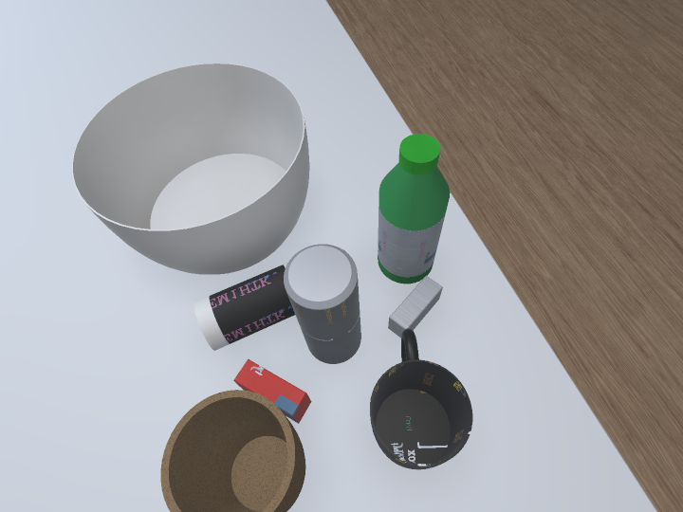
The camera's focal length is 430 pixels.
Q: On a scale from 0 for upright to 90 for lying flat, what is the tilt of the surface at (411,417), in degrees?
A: 90
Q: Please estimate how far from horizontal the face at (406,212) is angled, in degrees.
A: 64
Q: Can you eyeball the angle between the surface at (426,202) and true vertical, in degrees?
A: 27
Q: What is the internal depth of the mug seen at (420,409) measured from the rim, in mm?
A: 69
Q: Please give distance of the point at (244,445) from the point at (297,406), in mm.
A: 62
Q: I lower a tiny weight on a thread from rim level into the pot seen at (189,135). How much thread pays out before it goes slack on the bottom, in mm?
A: 113
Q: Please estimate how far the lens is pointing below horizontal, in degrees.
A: 59
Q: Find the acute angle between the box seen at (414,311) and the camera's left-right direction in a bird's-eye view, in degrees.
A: 48
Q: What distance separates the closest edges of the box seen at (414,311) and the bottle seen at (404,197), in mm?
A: 9
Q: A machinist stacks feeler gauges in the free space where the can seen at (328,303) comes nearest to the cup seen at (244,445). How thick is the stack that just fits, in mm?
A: 61
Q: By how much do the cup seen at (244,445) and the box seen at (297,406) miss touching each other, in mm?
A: 8
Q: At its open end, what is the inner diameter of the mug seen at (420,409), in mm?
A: 70
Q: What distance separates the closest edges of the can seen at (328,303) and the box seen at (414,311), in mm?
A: 27
